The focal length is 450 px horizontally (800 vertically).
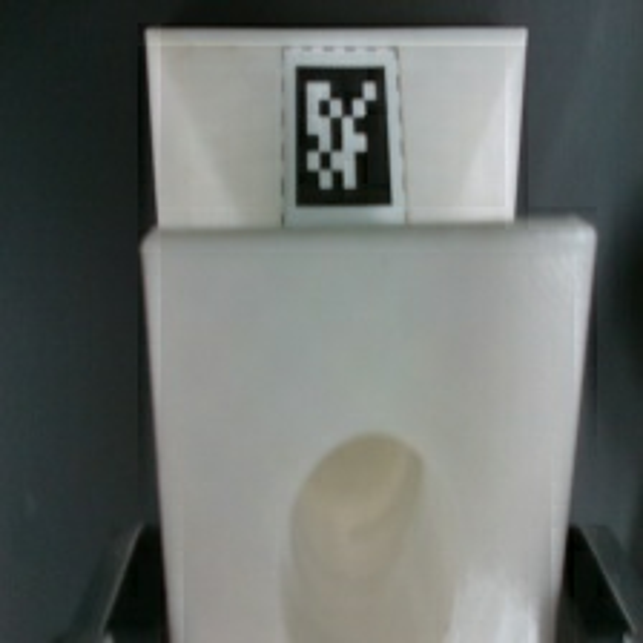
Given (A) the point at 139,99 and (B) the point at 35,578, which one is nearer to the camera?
(A) the point at 139,99

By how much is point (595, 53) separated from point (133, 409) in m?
0.133

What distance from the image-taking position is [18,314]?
0.119 metres

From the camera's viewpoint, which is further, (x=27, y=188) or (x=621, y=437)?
(x=621, y=437)

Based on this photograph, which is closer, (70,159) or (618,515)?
(70,159)

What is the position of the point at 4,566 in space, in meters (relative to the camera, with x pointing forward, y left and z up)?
(0.131, 0.093, -0.041)

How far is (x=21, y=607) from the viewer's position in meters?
0.134

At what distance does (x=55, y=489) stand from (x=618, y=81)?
0.164 m

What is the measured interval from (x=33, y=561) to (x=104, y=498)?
0.025 meters

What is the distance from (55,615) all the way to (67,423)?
1.42 inches

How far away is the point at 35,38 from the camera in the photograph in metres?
0.109

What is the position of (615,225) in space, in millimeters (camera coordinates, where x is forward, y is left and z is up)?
(124, -79, 14)

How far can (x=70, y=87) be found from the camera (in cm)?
11.1

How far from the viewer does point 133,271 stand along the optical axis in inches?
4.69

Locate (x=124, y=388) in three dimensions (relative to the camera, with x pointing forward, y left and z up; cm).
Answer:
(12.4, 5.5, -1.1)

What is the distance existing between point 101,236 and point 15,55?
3.0cm

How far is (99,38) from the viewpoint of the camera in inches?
4.31

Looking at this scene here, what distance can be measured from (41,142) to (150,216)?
0.090ft

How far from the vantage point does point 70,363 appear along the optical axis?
0.401ft

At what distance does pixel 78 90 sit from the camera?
111 millimetres

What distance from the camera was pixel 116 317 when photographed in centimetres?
12.1
